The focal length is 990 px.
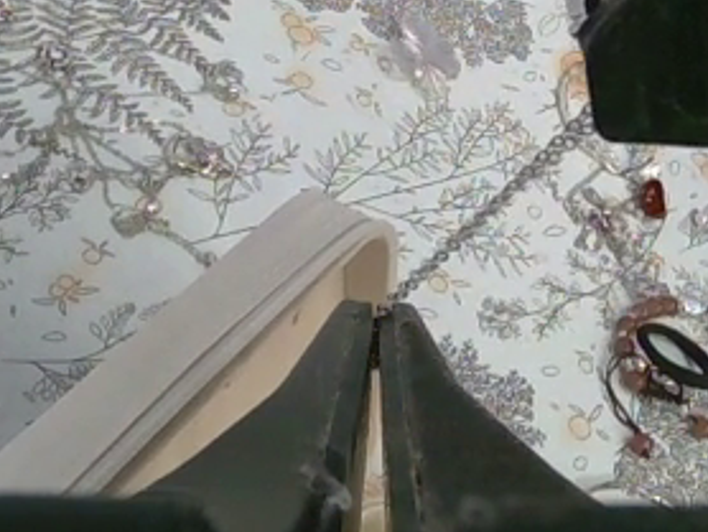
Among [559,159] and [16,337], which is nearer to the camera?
[16,337]

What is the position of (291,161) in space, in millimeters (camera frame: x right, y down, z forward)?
(-23, -39, 366)

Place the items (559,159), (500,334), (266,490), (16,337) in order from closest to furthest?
(266,490), (16,337), (500,334), (559,159)

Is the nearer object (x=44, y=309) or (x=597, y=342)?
(x=44, y=309)

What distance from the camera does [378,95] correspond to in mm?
399

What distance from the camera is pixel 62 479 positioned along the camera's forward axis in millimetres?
164

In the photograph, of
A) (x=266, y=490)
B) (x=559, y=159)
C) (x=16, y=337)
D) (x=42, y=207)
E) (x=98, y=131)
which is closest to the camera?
(x=266, y=490)

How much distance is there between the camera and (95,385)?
179 millimetres

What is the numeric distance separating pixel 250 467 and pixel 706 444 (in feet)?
1.068

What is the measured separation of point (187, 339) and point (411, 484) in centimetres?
10.9

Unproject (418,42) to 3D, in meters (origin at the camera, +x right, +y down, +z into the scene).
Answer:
(0.028, -0.097, 0.423)

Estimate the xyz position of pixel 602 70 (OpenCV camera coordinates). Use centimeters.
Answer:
(2.5, -2.0, 9.8)

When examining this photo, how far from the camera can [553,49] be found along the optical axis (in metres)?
0.455

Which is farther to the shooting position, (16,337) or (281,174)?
(281,174)

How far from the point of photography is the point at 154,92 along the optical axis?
358mm

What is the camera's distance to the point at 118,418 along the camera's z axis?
6.81 inches

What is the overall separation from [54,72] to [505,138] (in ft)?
0.598

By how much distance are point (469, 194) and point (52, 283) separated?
16.5cm

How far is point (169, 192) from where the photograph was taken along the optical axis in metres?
0.340

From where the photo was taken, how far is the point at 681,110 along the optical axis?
97 millimetres

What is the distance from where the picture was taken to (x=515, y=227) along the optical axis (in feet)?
1.288

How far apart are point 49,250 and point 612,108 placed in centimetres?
24.7

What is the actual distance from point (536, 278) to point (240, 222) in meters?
0.118
